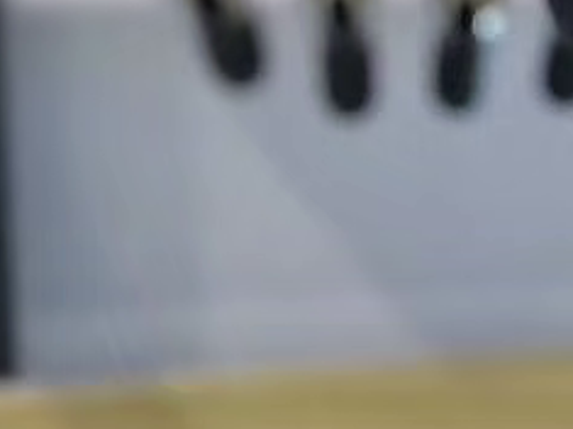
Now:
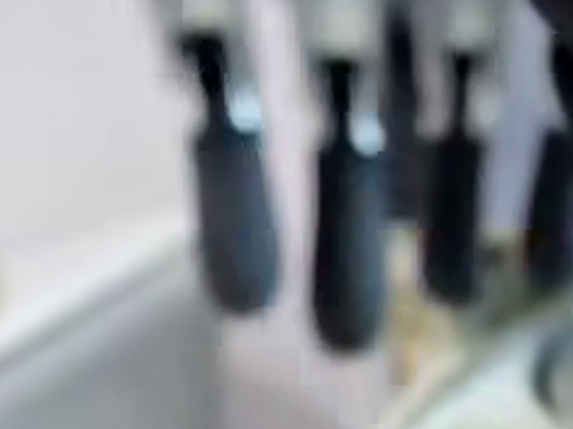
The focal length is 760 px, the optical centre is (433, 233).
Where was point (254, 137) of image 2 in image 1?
moved
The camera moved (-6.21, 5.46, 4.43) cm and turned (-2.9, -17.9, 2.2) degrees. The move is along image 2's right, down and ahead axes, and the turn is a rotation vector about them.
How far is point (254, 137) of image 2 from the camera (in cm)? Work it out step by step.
Same point in image 1: it moved, so can't triangulate
Estimated depth ≈ 15.6 cm
